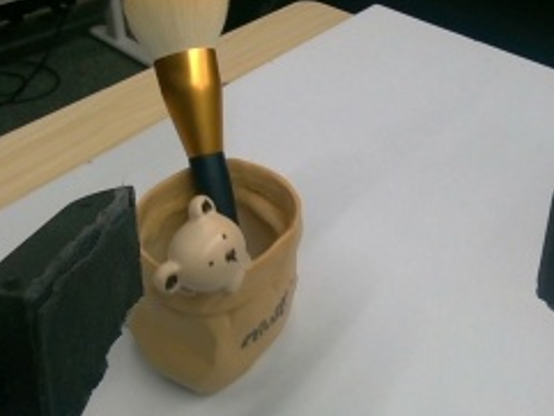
Q: What's the range from the camera to the spot at [51, 339]? Give it in centimetres.
A: 6.6 cm.
Q: Estimate the distance from the camera to the spot at [150, 348]. Give it in centimetres.
A: 22.9 cm.
Q: how far away is the spot at [451, 5] from the camera in this shot
Give it in centimetres.
A: 72.4 cm.
